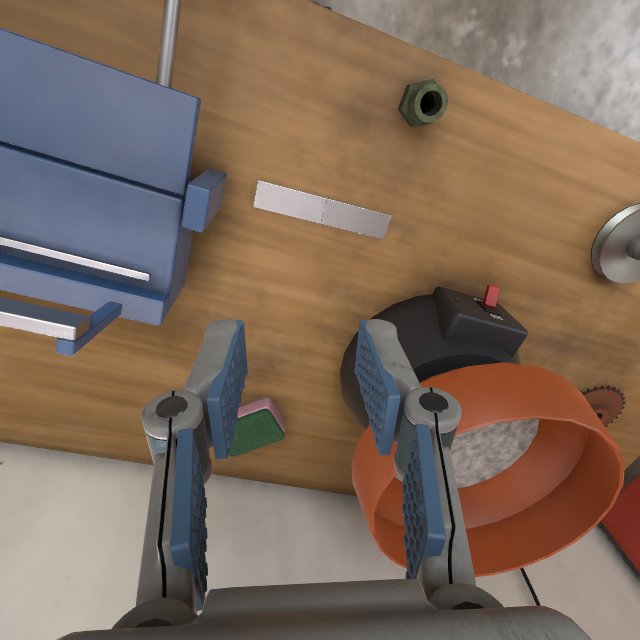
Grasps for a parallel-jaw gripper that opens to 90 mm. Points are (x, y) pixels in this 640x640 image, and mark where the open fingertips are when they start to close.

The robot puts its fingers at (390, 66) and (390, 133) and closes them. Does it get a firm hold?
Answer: No

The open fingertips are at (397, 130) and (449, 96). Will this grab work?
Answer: Yes

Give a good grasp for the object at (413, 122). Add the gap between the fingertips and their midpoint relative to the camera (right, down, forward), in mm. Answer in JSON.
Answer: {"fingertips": [[415, 137], [421, 67]], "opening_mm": 62, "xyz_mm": [100, -220, 385]}

